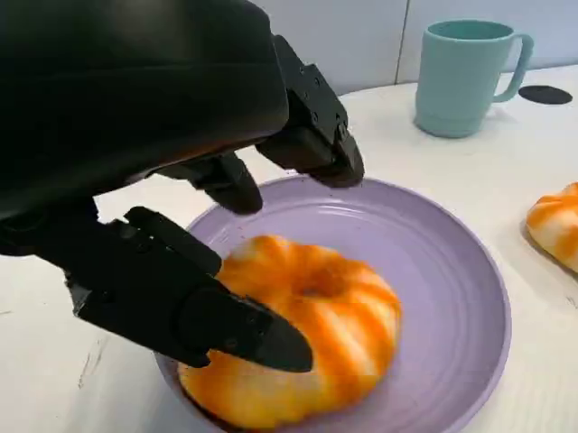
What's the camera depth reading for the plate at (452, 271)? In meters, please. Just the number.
0.210
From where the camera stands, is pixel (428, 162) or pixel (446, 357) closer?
pixel (446, 357)
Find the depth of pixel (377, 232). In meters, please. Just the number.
0.244
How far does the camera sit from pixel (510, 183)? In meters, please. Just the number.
0.285
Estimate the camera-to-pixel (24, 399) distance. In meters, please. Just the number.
0.183
